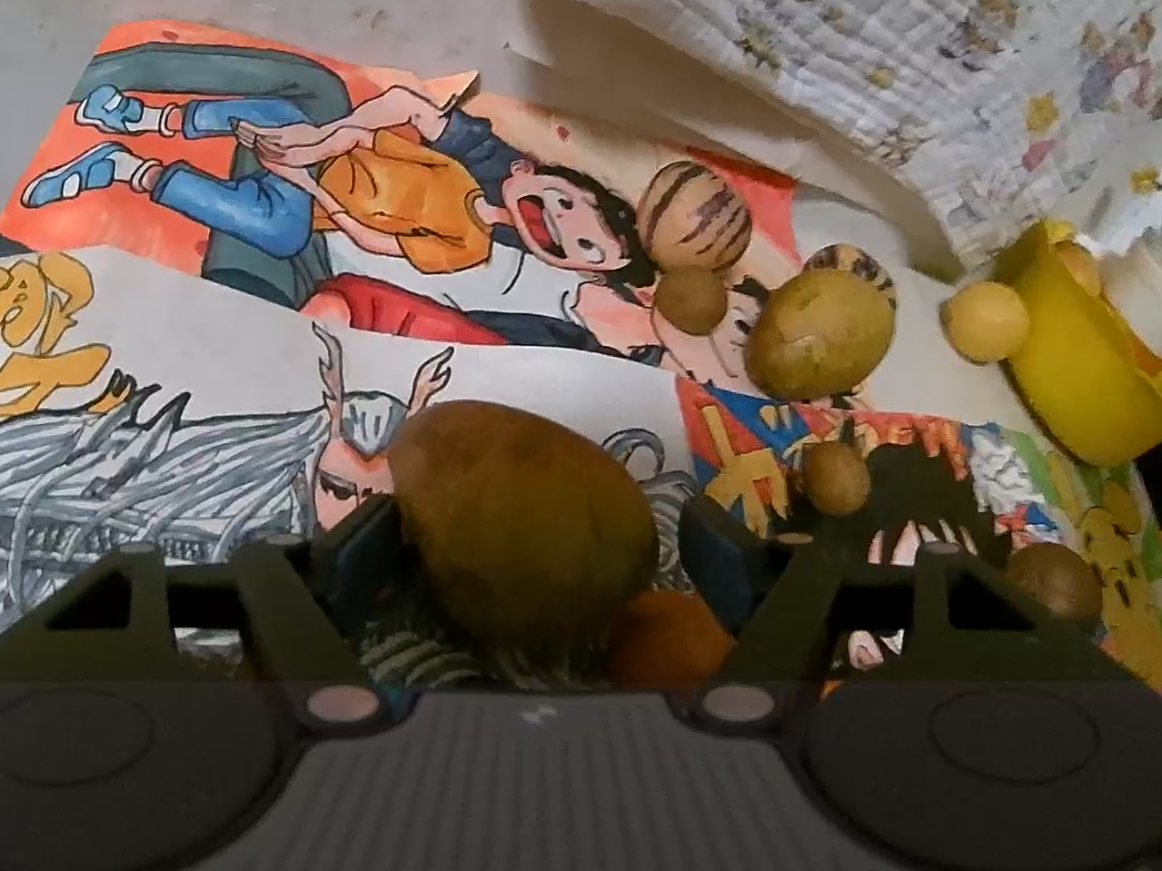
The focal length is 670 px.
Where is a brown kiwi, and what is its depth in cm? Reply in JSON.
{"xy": [526, 515], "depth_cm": 13.2}
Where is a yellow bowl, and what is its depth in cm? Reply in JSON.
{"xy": [1080, 370], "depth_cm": 34.5}
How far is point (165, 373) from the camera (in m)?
0.158
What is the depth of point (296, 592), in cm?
8.2
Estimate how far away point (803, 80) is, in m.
0.297
